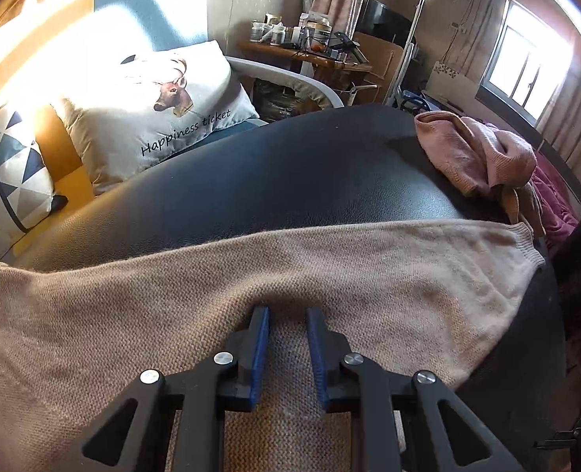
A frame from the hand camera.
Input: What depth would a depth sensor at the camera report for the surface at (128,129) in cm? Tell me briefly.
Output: Roughly 38.0 cm.
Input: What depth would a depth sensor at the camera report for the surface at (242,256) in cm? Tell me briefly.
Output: Roughly 14.1 cm.
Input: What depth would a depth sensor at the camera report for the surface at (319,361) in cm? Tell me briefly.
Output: Roughly 7.5 cm.
